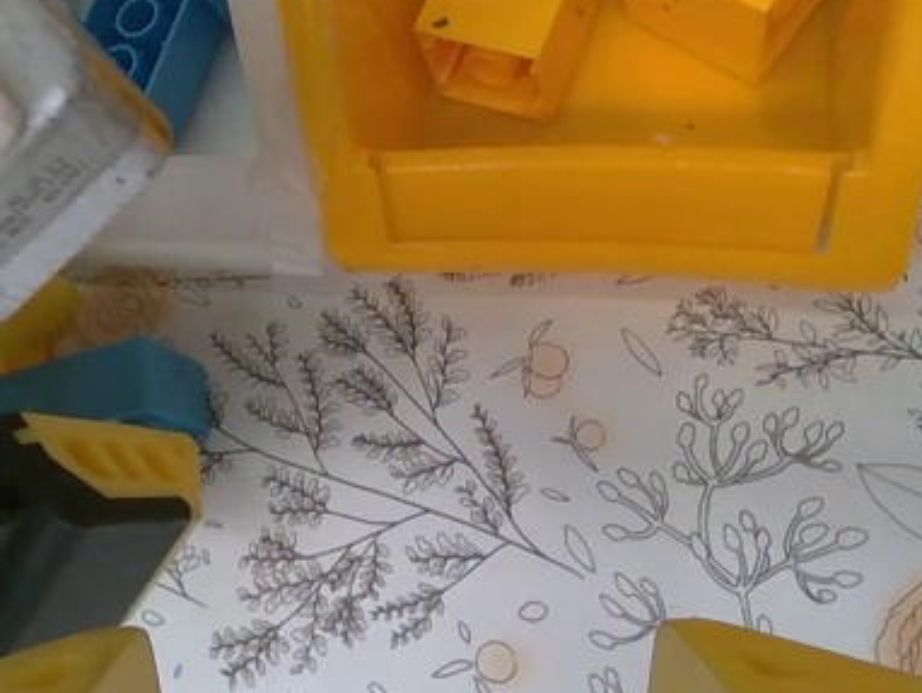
Query: From the camera's view, if a tape measure were pulled out from the blue brick at (148, 20) to reach the gripper, which way would it extend, right or left? Format: JSON
Result: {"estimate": "right"}
Query: If you rotated this photo by 180 degrees, would the blue brick at (148, 20) be the lower of the two, compared with the blue lego at (136, 382)? Format: JSON
Result: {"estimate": "yes"}
Query: Suppose a pointer is wrongly resting on the yellow lego at (512, 8) instead of the blue lego at (136, 382). To fix it, should it slide right or left in the picture? Format: JSON
Result: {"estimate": "left"}
Query: When the gripper slides sideways to push the blue brick at (148, 20), which side of the gripper trails, left or right, from the camera's view? Format: JSON
Result: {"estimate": "right"}
